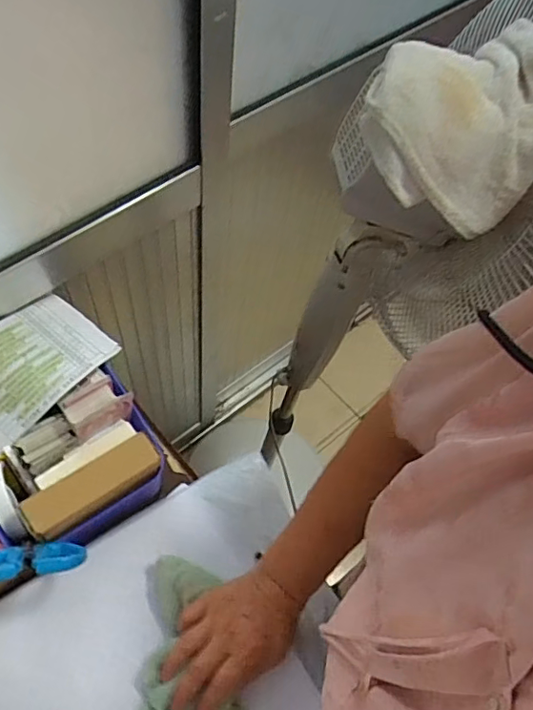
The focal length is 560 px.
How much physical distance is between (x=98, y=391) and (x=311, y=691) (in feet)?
1.214

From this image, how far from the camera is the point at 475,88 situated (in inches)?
20.62

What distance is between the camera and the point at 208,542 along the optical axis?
593 mm

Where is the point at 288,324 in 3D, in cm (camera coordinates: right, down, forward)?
(6.2, -8.6, 166.4)

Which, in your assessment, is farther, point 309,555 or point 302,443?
point 302,443

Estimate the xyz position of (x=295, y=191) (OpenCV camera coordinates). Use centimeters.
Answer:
(5.5, -32.9, 116.3)

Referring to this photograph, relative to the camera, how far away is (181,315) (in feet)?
3.369

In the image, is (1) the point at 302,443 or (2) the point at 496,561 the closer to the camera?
(2) the point at 496,561

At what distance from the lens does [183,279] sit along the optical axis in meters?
0.929

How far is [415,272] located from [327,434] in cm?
96.4

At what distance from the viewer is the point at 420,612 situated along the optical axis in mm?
313

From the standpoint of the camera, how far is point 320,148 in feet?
3.458

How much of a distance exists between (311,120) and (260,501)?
64.4 cm

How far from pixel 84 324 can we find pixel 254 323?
96.3cm

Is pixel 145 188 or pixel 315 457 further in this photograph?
pixel 315 457

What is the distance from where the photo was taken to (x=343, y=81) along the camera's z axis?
894 millimetres

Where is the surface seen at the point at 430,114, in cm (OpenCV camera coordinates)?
(13.8, -20.4, 50.2)

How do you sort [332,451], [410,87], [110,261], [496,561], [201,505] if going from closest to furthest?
[496,561], [410,87], [201,505], [110,261], [332,451]

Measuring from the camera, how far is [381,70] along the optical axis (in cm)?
51.9

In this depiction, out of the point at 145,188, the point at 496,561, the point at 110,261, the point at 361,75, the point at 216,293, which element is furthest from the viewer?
the point at 216,293

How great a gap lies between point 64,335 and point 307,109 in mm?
534

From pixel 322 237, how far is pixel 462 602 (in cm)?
116.8

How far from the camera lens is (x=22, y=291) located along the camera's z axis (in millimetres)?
675
